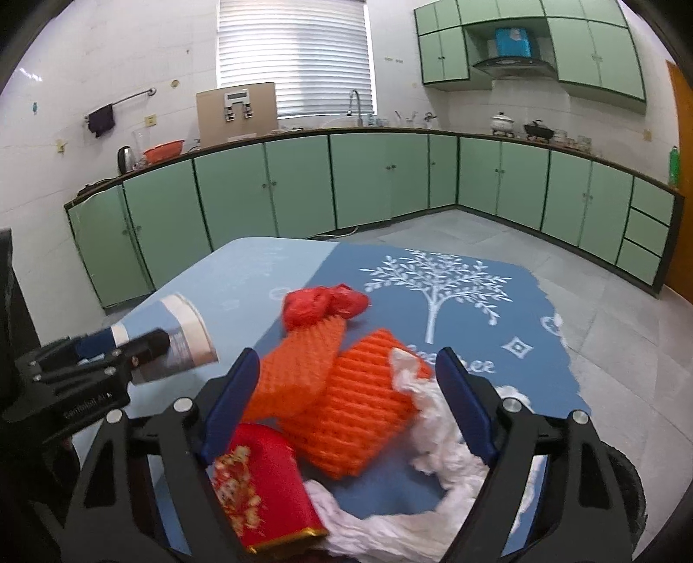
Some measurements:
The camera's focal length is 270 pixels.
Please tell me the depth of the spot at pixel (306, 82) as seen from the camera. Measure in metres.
1.70 metres
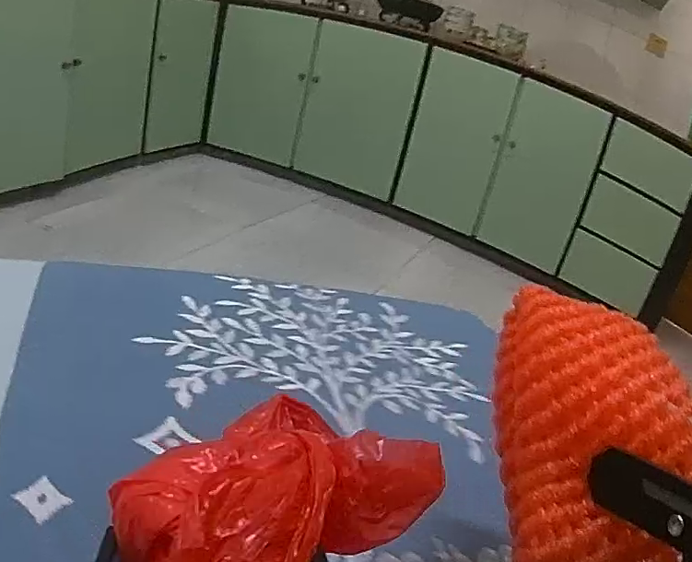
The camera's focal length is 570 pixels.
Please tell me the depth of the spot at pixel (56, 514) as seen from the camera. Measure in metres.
0.18 metres
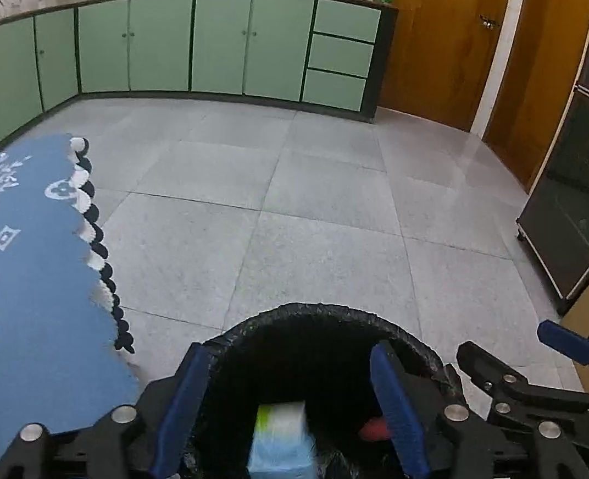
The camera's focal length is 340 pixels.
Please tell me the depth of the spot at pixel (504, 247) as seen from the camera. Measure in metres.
1.15 metres
